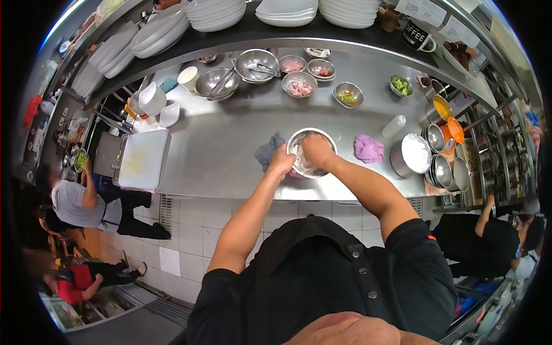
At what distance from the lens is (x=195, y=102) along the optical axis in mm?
922

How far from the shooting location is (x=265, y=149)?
2.495 ft

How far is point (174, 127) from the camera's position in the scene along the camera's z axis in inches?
34.85

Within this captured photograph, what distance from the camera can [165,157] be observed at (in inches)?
32.80

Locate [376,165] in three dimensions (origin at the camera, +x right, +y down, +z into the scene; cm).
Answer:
(45.4, -4.3, 77.5)

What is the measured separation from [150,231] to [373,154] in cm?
239.6

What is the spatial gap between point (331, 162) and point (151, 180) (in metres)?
0.94

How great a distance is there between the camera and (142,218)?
1705 mm

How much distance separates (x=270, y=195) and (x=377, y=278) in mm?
341

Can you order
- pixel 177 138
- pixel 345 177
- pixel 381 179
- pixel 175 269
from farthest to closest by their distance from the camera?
pixel 175 269
pixel 177 138
pixel 345 177
pixel 381 179

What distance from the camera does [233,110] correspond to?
87.0cm

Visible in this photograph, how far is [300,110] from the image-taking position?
2.818ft

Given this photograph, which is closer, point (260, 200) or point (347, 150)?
point (260, 200)

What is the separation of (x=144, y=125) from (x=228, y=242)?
3.608 ft

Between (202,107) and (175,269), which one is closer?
(202,107)

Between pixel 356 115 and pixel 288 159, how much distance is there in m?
0.57

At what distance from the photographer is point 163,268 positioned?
151.3 cm

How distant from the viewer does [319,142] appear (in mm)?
534

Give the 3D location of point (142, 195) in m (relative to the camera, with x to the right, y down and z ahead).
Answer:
(-1.755, 0.265, 1.686)

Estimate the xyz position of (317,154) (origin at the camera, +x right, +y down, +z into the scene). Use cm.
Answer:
(10.2, -5.9, 52.1)

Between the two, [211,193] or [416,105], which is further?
[416,105]

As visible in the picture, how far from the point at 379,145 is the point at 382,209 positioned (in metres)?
0.52

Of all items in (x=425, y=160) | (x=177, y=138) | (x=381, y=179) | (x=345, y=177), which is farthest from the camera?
(x=177, y=138)
